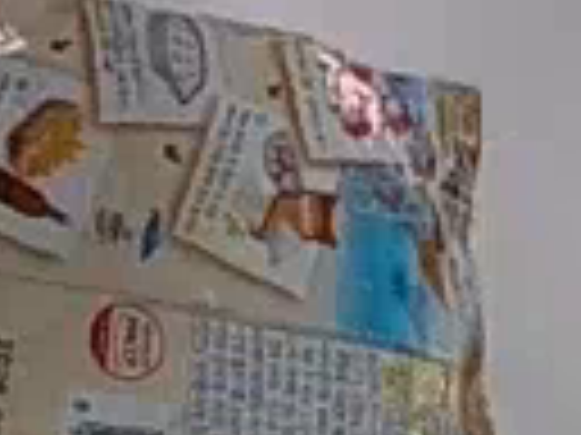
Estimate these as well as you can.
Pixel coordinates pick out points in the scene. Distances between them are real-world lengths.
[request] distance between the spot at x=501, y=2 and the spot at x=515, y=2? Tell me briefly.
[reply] Just about 9 millimeters.
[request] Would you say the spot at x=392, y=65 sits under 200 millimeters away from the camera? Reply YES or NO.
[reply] NO
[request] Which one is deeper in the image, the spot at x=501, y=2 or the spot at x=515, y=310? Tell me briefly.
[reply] the spot at x=501, y=2
